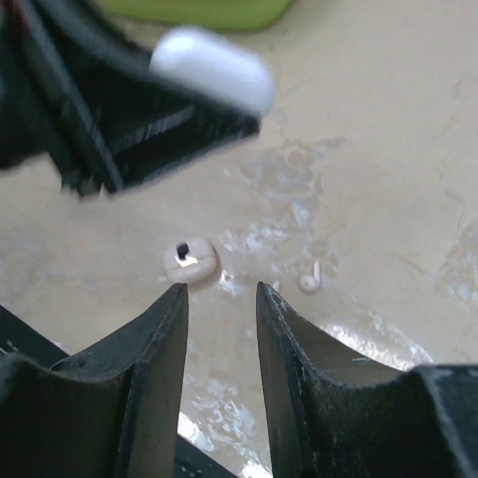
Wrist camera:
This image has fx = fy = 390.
Must the jaws be moved left so they line up with the white hooked earbud seen at (310, 283)? Reply YES or NO.
=> NO
What forward advance puts the fingertips level with the white hooked earbud seen at (310, 283)?
=> about 4.7 inches
